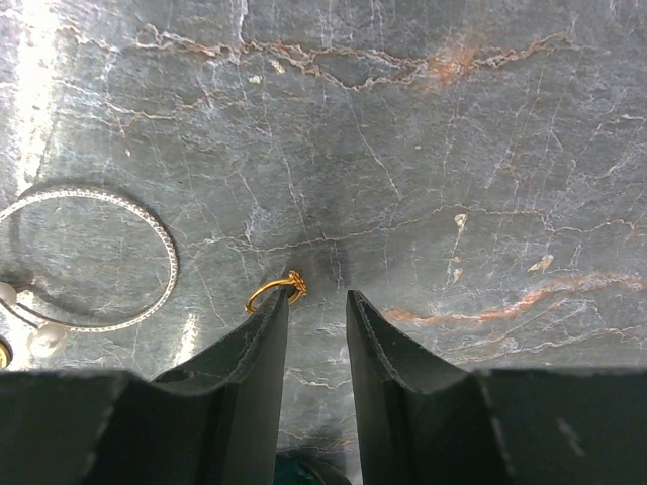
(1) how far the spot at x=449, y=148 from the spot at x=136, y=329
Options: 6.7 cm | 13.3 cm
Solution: 13.3 cm
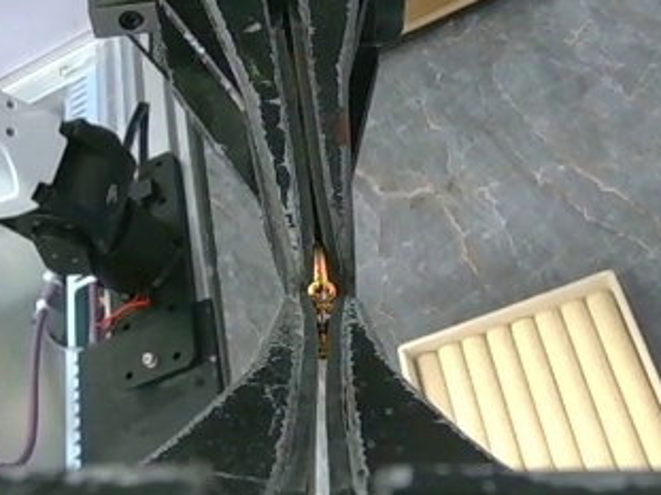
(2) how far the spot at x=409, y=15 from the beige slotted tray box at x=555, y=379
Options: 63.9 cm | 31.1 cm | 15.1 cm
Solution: 31.1 cm
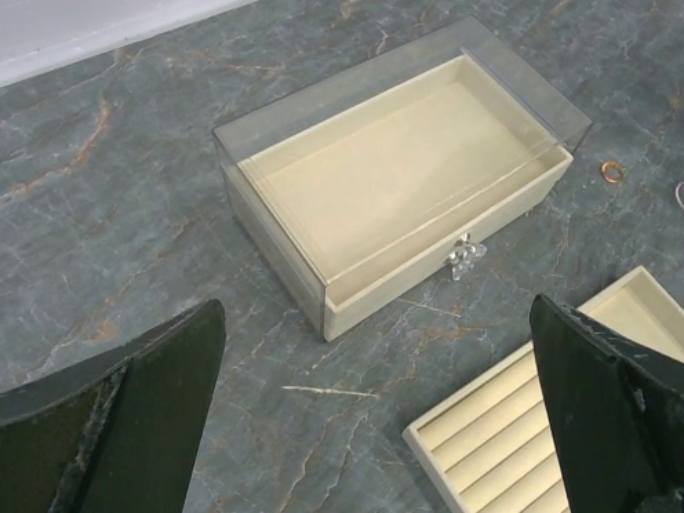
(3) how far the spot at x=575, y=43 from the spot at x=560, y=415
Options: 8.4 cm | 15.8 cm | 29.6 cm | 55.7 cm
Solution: 55.7 cm
